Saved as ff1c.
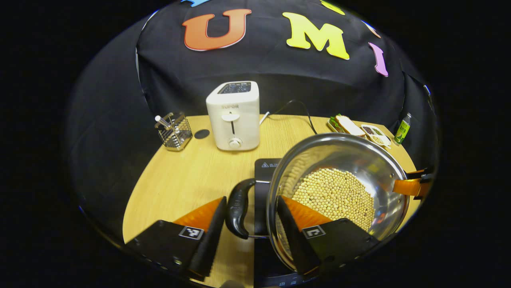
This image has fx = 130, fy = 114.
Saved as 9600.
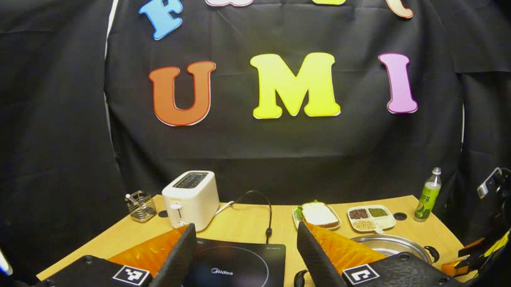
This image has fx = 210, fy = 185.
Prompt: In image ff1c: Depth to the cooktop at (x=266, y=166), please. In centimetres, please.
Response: Approx. 22.6 centimeters

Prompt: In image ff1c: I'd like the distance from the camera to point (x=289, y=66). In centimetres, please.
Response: Approx. 40.7 centimeters

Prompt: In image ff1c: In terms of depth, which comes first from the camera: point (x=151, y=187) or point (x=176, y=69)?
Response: Point (x=151, y=187)

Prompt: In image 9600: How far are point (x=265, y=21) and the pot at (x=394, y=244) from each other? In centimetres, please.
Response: Approx. 96.6 centimeters

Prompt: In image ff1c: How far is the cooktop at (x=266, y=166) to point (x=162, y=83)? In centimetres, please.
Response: Approx. 58.9 centimeters

